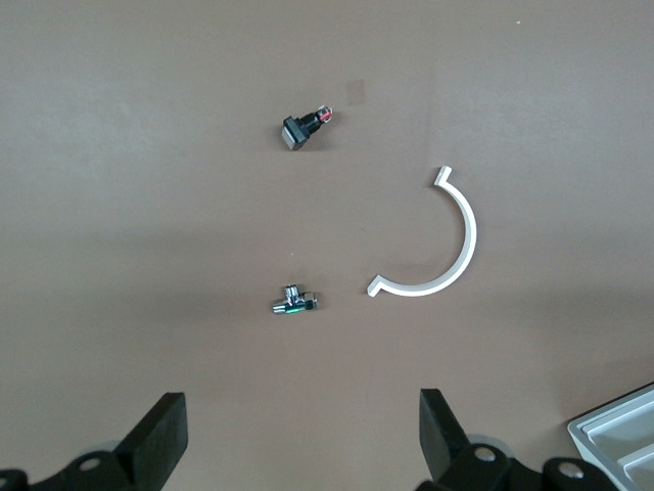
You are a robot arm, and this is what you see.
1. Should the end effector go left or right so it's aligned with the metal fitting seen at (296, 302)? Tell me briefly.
I'm going with left.
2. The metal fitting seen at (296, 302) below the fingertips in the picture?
No.
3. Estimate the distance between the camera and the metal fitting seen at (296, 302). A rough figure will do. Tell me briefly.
Estimated at 21 in.
